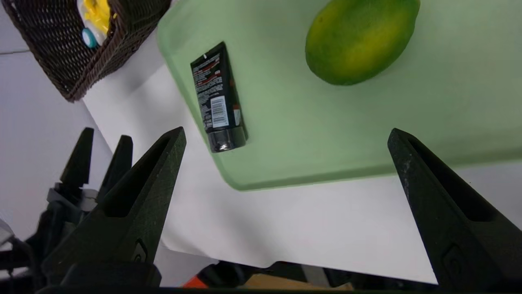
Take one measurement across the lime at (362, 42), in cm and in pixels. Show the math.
Actual span ≈ 7.0 cm
Edge pixels: (306, 42), (408, 42)
Span in pixels = 408 - 306 = 102 px
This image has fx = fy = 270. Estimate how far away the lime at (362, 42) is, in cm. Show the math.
Depth = focal length · actual span / span in pixels = 270 · 7.0 / 102 = 18.5 cm
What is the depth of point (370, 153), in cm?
26.6
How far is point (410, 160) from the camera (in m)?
0.100
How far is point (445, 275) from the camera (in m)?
0.078
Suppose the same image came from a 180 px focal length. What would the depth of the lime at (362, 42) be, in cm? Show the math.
Depth = focal length · actual span / span in pixels = 180 · 7.0 / 102 = 12.4 cm
